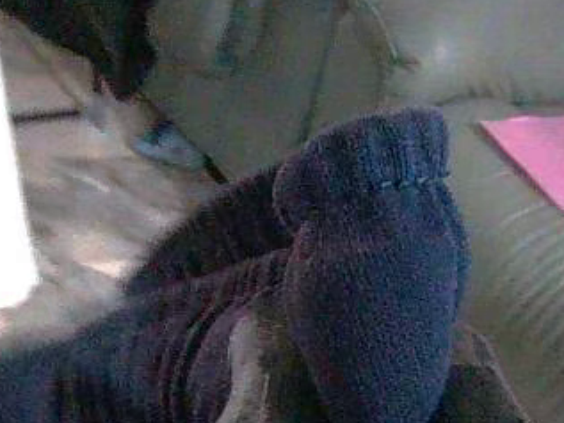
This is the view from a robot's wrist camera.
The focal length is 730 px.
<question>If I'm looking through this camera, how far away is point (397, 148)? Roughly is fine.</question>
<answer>~7 centimeters</answer>
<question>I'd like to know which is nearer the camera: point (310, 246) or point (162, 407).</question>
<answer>Point (310, 246)</answer>
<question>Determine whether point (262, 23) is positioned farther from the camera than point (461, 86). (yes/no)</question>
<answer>Yes</answer>
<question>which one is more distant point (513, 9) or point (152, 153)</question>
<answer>Point (152, 153)</answer>
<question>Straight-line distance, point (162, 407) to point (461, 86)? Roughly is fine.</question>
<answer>~89 centimeters</answer>
